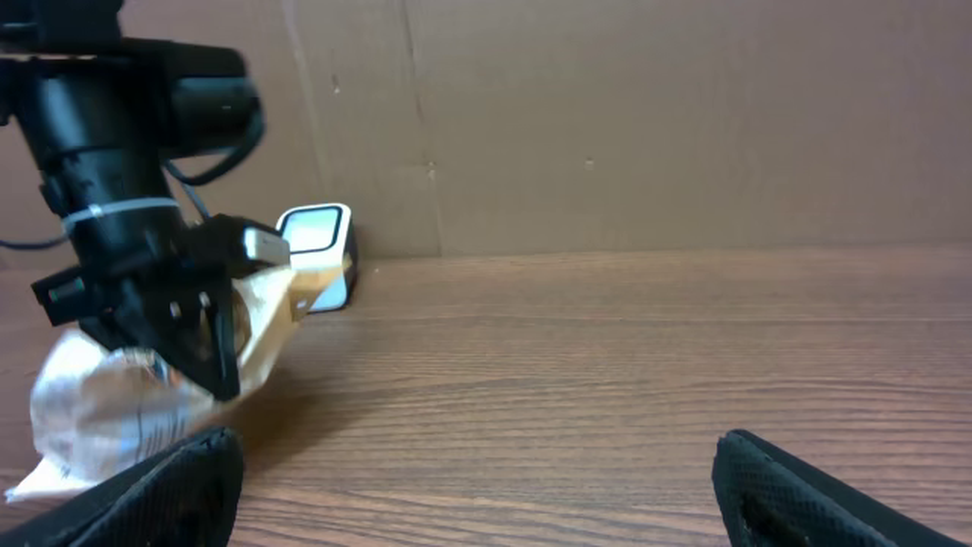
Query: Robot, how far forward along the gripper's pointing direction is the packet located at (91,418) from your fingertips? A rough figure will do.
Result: 130 mm
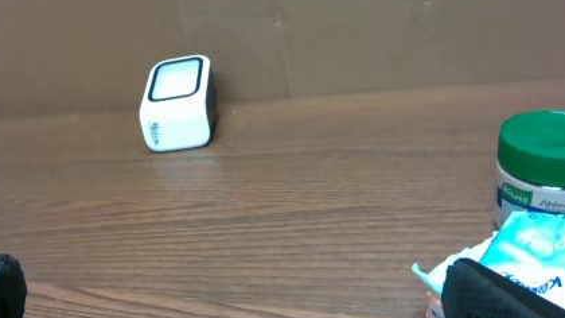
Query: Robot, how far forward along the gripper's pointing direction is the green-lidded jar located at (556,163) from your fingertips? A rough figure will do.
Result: 166 mm
